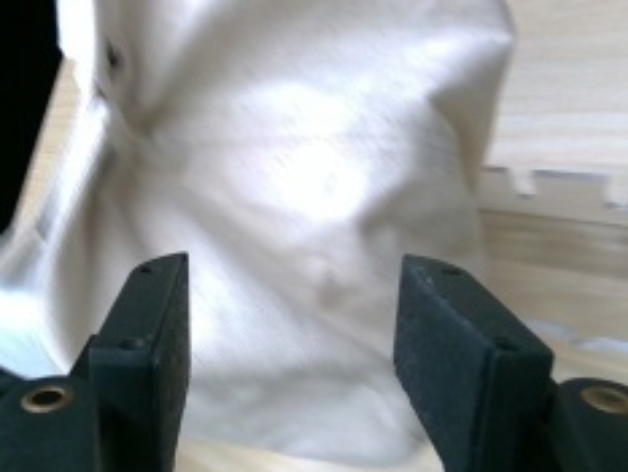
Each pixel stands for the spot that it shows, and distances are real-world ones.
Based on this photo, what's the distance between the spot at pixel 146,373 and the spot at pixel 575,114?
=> 314 mm.
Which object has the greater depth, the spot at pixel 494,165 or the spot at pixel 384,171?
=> The spot at pixel 494,165.
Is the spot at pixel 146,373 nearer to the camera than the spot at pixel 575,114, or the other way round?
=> The spot at pixel 146,373.
